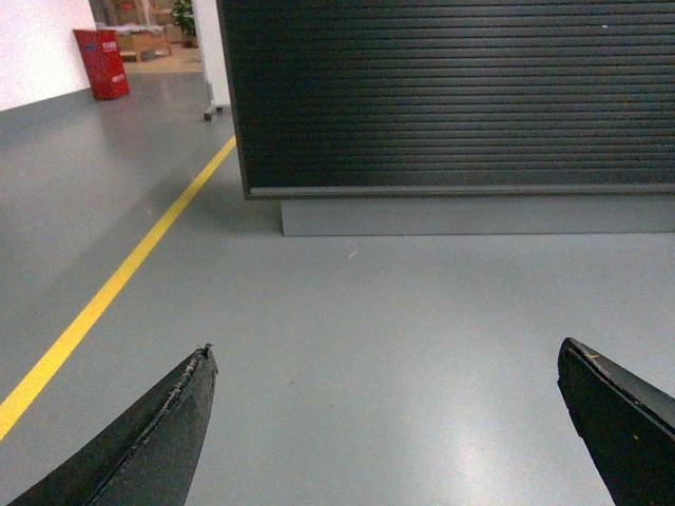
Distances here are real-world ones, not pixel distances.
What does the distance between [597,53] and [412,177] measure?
533 mm

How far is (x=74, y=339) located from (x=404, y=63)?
1.01m

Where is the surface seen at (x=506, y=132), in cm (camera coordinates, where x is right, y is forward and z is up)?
(42.4, 112.5, 34.5)

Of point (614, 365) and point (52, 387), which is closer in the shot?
point (614, 365)

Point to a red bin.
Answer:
(101,63)

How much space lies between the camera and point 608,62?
1038mm

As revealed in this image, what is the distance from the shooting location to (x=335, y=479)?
659 millimetres

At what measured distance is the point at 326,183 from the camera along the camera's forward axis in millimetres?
1201

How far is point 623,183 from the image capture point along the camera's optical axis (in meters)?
1.20

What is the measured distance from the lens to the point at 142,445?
2.81 inches

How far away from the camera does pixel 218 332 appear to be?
37.68 inches

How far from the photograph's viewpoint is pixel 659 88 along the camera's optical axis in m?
1.07

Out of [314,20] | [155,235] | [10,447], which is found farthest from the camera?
[155,235]

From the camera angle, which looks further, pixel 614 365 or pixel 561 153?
pixel 561 153

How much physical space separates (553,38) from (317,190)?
0.70 m

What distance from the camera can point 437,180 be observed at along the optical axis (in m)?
1.19

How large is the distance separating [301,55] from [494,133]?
53.7 centimetres

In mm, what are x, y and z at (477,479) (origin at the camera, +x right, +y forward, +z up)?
(203, 656, -341)
